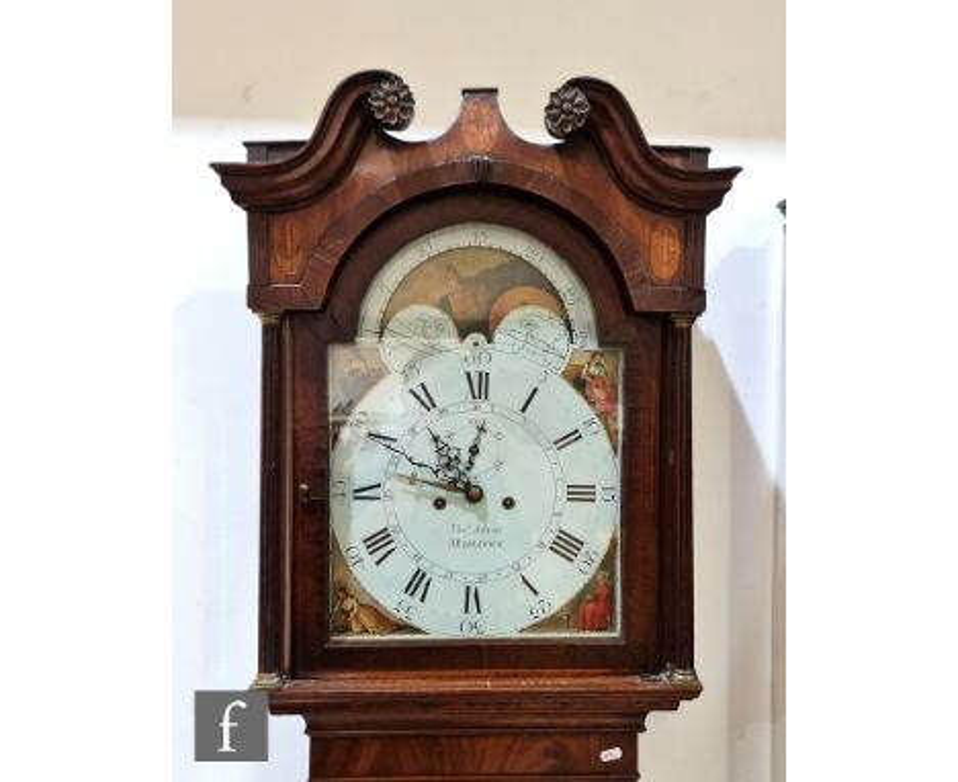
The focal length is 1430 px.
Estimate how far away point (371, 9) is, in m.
1.901
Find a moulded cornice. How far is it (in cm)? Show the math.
Pixel: (361, 123)
Edges: (213, 164), (737, 168)
Size in pixels = sqrt((737 - 213)**2 + (168 - 164)**2) = 524 px
True size ~ 59.8 cm
Distance from the camera = focal length * true size / size in pixels = 1430 * 59.8 / 524 = 163.2 cm
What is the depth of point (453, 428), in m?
1.670
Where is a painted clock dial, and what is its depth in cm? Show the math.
Pixel: (473, 445)
Edges: (473, 633), (477, 224)
Size in pixels = sqrt((477 - 473)**2 + (633 - 224)**2) = 409 px
True size ~ 47.6 cm
Distance from the camera = focal length * true size / size in pixels = 1430 * 47.6 / 409 = 166.4 cm
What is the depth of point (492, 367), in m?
1.673
